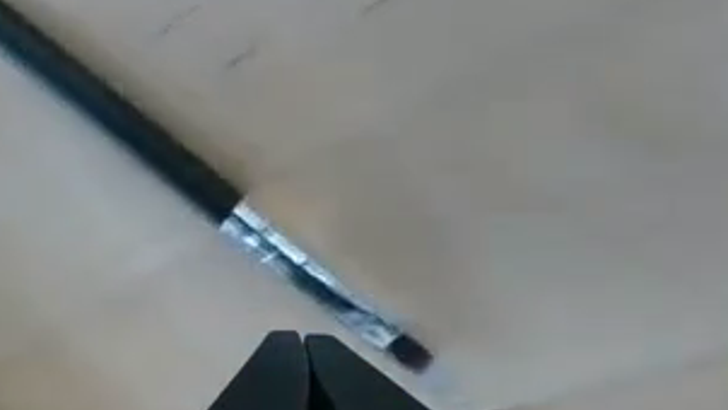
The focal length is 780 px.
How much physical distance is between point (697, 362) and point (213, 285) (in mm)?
70

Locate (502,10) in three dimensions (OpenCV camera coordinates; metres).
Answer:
(0.015, -0.022, 0.095)

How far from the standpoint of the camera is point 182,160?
4.36 inches

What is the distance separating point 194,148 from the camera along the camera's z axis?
0.365ft

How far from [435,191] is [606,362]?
0.115 ft

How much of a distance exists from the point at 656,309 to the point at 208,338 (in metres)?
0.068

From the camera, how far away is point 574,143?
10.1 centimetres

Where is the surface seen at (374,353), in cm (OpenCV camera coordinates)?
(0.1, 2.3, 12.3)

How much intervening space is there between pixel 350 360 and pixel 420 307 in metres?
0.029

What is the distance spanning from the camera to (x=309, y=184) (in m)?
0.111

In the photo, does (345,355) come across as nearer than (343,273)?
Yes

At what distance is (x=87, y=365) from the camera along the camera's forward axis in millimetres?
139

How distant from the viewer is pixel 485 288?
114 mm

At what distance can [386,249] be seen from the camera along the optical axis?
114mm

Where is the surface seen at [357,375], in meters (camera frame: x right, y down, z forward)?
(-0.001, 0.019, 0.086)

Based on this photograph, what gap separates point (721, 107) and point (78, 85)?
0.266 feet

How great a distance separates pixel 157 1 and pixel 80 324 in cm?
6.4

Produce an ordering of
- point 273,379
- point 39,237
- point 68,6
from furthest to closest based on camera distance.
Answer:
point 39,237 → point 68,6 → point 273,379

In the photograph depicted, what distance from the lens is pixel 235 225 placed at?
0.380 feet

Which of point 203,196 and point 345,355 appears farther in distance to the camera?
point 203,196

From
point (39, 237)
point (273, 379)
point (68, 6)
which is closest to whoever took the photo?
point (273, 379)

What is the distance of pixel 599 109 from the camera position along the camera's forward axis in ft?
0.322
